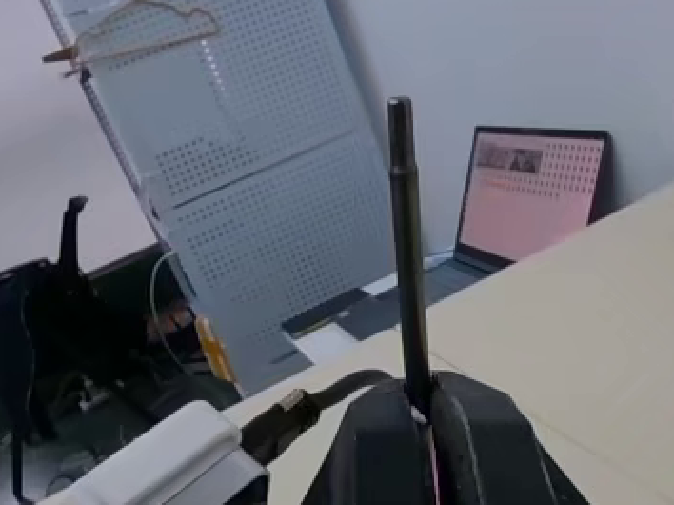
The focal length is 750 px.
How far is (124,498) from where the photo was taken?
179 mm

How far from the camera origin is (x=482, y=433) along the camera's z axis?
76 mm

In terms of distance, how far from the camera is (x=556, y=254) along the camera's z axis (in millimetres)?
807

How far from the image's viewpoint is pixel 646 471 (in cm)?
45.0

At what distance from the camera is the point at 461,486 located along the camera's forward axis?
0.071m

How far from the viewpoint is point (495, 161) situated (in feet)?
3.850

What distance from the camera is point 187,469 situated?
0.188 m

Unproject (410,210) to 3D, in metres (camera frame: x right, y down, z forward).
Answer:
(0.009, -0.005, 0.096)

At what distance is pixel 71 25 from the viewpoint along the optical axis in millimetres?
1386

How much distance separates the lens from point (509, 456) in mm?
72
